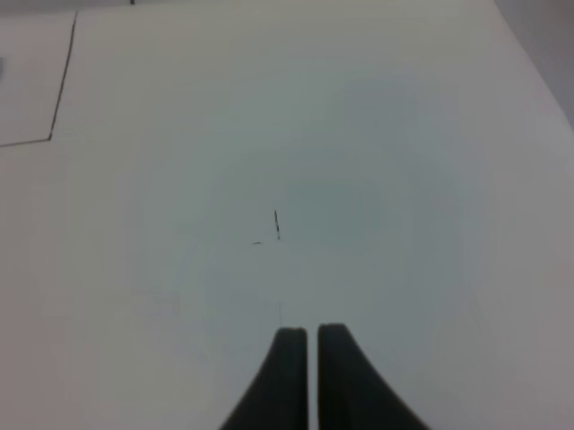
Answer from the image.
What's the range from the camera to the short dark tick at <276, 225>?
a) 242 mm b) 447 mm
b

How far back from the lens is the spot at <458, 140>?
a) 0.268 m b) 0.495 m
b

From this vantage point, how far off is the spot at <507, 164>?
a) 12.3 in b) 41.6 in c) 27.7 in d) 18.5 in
d

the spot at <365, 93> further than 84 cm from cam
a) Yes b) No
b

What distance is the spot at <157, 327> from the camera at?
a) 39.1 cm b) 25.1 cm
a

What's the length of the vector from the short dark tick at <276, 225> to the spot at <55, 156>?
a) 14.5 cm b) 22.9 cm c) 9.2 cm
b

